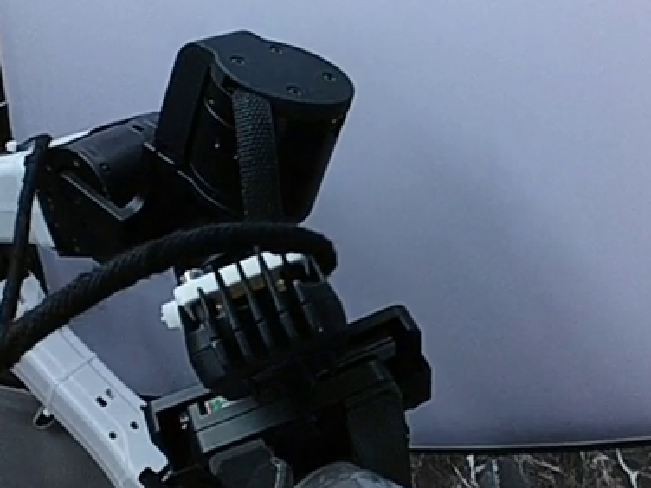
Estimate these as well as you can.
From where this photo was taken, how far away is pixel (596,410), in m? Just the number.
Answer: 0.598
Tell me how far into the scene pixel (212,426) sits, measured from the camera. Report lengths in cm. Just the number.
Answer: 18.7
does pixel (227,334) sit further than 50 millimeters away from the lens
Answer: Yes.
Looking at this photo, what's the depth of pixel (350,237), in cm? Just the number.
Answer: 53.5
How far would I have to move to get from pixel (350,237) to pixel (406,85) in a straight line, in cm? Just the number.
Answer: 14.7
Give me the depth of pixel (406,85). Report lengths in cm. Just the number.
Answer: 46.6
